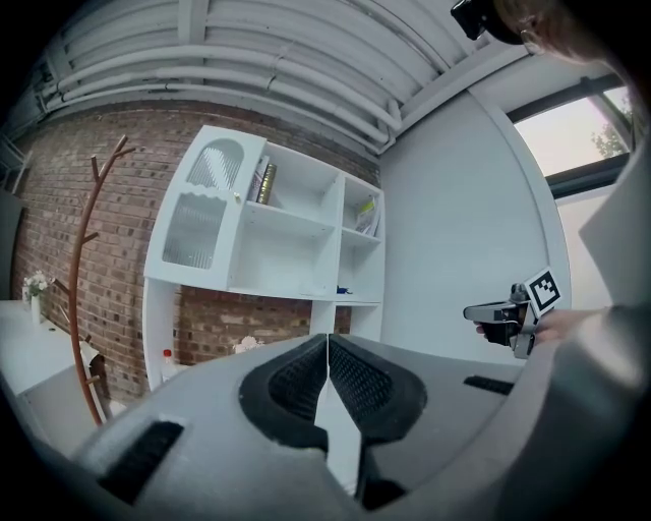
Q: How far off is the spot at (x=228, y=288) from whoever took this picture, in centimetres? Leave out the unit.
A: 45.8
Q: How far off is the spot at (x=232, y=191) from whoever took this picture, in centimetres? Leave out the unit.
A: 47.6
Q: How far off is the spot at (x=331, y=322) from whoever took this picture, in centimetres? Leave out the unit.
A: 62.1
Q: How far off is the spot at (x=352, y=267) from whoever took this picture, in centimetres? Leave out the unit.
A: 98.3
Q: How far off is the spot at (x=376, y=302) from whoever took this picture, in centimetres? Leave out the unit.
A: 74.0
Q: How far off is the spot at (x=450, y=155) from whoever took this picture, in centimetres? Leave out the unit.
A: 76.4
